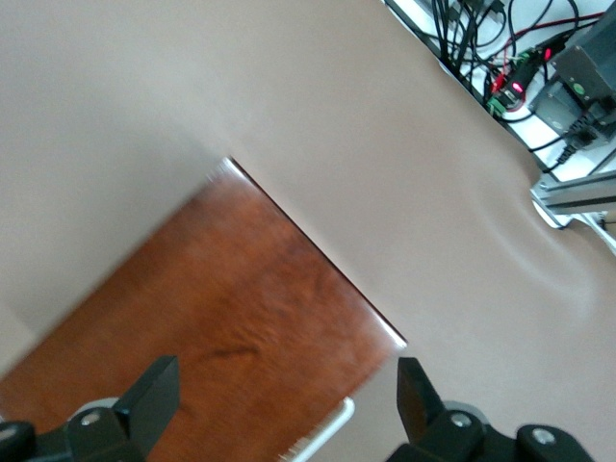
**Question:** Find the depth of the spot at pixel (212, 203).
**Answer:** ~372 millimeters

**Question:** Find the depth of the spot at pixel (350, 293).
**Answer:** ~372 millimeters

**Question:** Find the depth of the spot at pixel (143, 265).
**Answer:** ~369 millimeters

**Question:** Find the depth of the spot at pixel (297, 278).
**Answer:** ~372 millimeters

